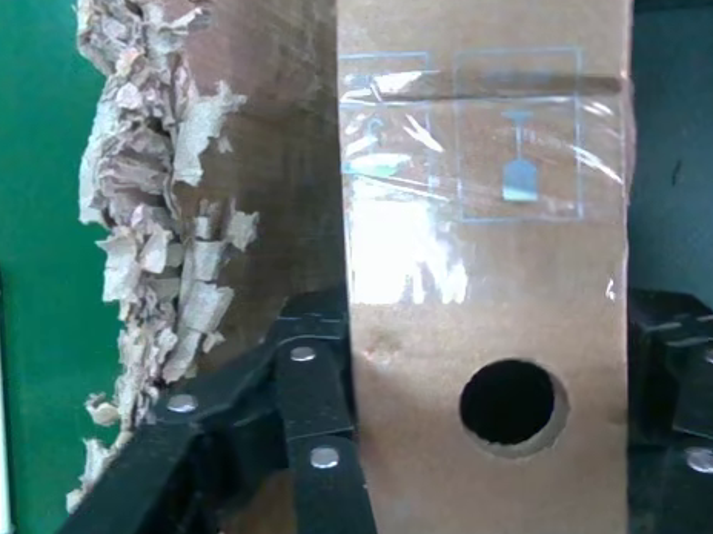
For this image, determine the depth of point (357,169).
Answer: 0.130 metres
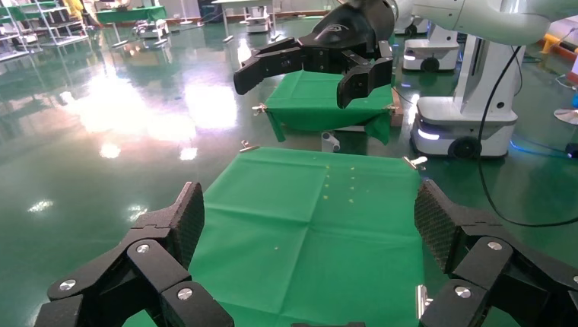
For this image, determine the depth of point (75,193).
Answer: 1.990 metres
